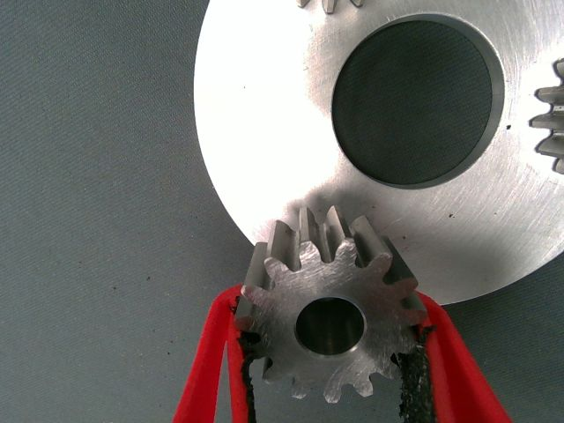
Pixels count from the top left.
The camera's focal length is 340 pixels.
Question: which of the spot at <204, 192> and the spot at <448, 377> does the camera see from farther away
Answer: The spot at <204, 192>.

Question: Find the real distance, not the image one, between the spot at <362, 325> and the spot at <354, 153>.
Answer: 59 mm.

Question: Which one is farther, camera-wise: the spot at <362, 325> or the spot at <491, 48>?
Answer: The spot at <491, 48>.

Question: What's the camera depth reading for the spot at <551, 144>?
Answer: 102 mm.

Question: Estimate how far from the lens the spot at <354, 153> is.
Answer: 113 mm.

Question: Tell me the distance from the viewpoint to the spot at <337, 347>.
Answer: 77 mm.

